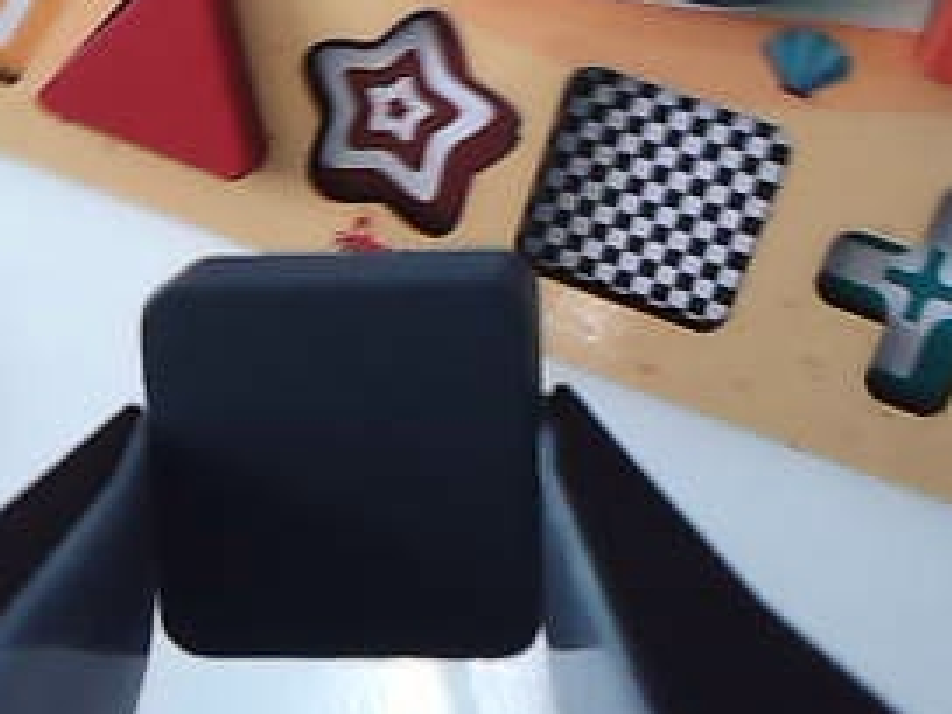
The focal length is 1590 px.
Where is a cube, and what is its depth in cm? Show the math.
Position in the image: (344, 456)
Endpoints: (344, 253), (344, 656)
Size in the image = 656 - 253 = 403 px
Actual size: about 3.2 cm
Distance = focal length * actual size / size in the image = 1590 * 3.2 / 403 = 12.6 cm
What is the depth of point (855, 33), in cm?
22.5
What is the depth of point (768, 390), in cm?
24.1
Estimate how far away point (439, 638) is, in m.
0.125
